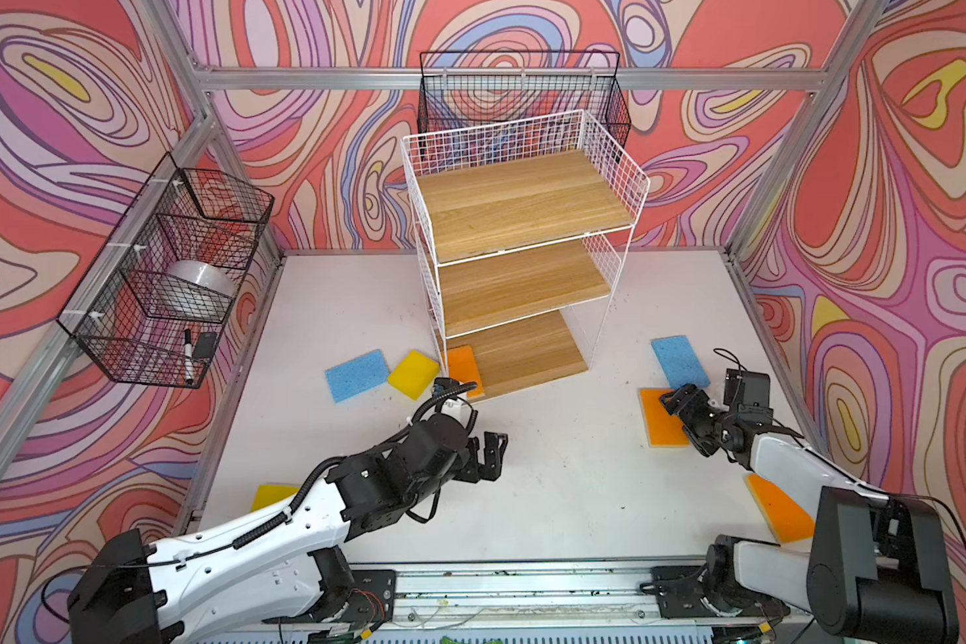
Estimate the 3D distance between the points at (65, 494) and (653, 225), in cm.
123.9
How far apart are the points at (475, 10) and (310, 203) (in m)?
0.572
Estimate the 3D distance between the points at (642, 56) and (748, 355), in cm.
66.3
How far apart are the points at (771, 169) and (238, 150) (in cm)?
119.2
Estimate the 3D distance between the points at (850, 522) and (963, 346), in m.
0.434
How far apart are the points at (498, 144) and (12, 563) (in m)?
0.825
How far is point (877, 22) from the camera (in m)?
0.841
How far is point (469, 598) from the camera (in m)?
0.758
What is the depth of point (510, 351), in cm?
103.1
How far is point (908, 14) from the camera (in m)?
0.777
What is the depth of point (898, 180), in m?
0.791
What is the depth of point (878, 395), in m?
0.829
